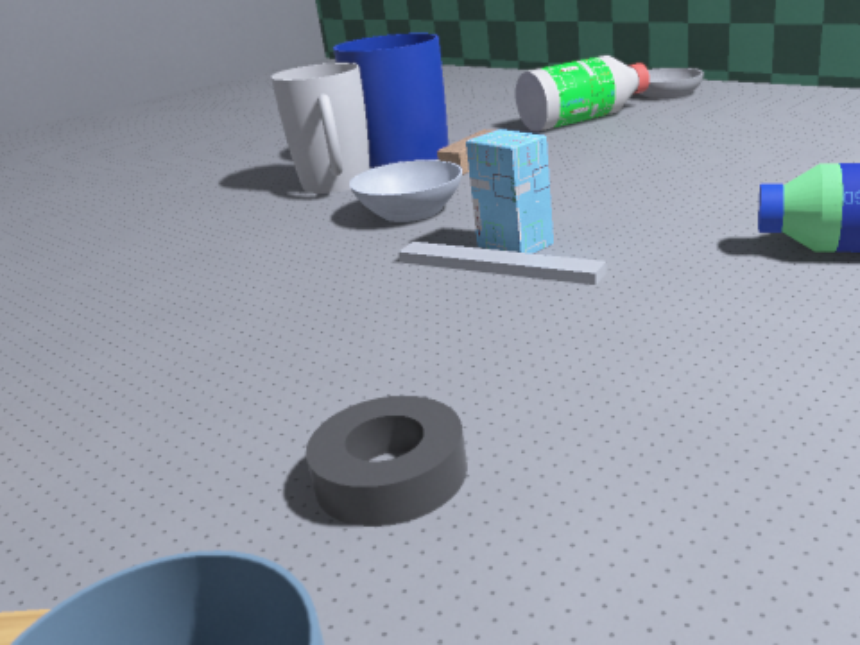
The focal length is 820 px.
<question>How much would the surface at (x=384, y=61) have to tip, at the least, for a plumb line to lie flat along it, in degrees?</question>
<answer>0 deg</answer>
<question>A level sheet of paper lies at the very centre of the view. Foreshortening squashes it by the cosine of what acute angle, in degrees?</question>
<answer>64 deg</answer>
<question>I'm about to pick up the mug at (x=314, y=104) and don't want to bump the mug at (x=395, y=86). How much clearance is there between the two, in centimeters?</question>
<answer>0.8 centimeters</answer>
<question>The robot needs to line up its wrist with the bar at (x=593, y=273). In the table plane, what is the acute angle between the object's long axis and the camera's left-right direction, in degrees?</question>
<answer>31 deg</answer>
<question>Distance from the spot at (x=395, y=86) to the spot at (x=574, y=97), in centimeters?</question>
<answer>18.8 centimeters</answer>
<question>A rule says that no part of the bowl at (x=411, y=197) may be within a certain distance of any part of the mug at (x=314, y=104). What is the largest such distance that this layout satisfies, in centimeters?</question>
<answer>2.9 centimeters</answer>
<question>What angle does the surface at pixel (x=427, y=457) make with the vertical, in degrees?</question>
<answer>89 deg</answer>
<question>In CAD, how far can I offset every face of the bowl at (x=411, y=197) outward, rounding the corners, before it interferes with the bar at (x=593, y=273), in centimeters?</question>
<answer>4.8 centimeters</answer>
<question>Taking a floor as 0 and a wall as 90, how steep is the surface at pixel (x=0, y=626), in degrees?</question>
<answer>0 deg</answer>
